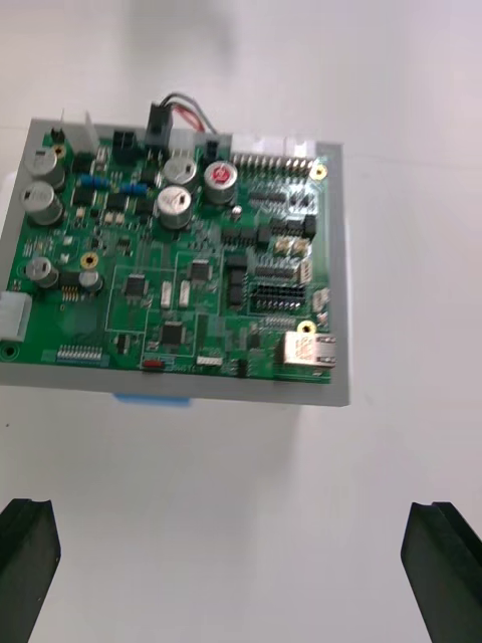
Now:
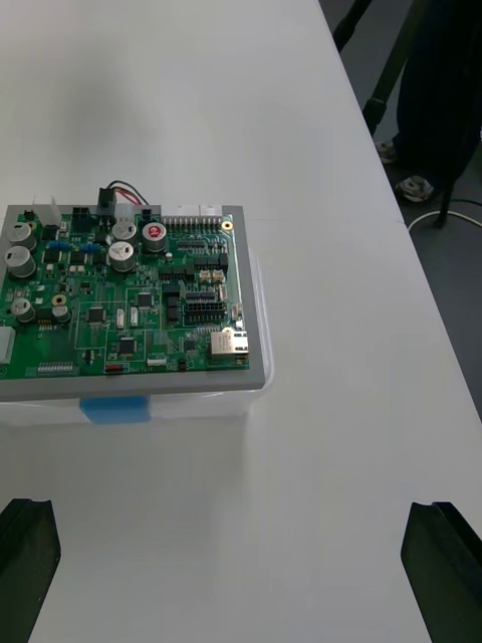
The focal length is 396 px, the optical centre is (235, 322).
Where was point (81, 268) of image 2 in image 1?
[120, 218]
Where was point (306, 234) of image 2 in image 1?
[402, 181]
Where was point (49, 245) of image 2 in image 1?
[81, 181]
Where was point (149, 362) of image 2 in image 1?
[199, 359]
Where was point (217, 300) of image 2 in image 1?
[296, 282]
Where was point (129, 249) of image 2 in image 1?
[184, 199]
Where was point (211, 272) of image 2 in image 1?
[292, 240]
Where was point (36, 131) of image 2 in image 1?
[81, 15]
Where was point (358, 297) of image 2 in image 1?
[458, 272]
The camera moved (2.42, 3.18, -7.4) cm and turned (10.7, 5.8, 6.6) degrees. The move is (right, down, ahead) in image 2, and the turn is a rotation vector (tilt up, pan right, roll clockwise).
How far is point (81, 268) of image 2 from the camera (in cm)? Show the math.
Same point in image 1: (120, 218)
Lens distortion: small
Without the rotation = (120, 218) rotated by (-10.7, -5.8, -6.6) degrees = (72, 308)
Disparity in y = 308 - 268 = 40 px
Pixels from centre = 308 - 322 = -14 px
Depth = (focal length · move down - pixels from centre · move ahead) / disparity = (396 · 3.18 - (-14) · (-7.4)) / 40 = (1259.28 - 103.6) / 40 = 1155.68 / 40 = 28.9 cm
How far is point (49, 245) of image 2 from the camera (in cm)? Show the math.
Same point in image 1: (81, 181)
Lens distortion: small
Without the rotation = (81, 181) rotated by (-10.7, -5.8, -6.6) degrees = (30, 276)
Disparity in y = 276 - 245 = 31 px
Pixels from centre = 276 - 322 = -46 px
Depth = (focal length · move down - pixels from centre · move ahead) / disparity = (396 · 3.18 - (-46) · (-7.4)) / 31 = (1259.28 - 340.4) / 31 = 918.88 / 31 = 29.6 cm
